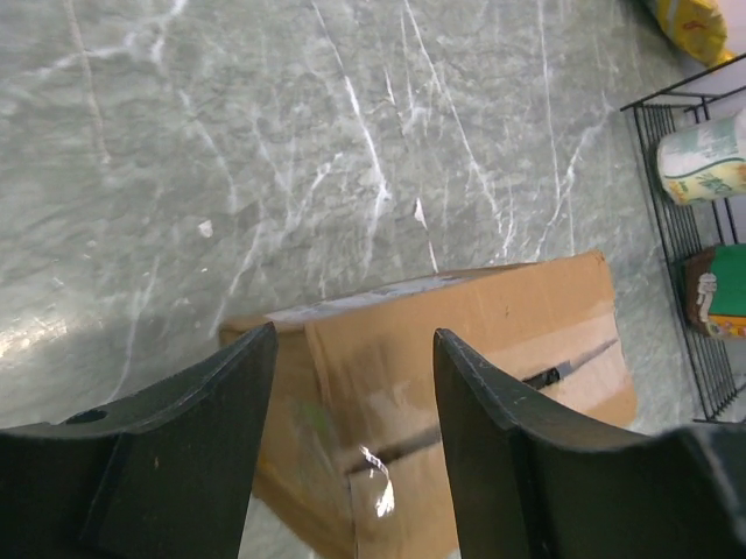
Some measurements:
Operator: Estimate the distance between the fingertips and the cardboard @ (x=353, y=390). Tell me briefly.
Robot: approx 3.5 centimeters
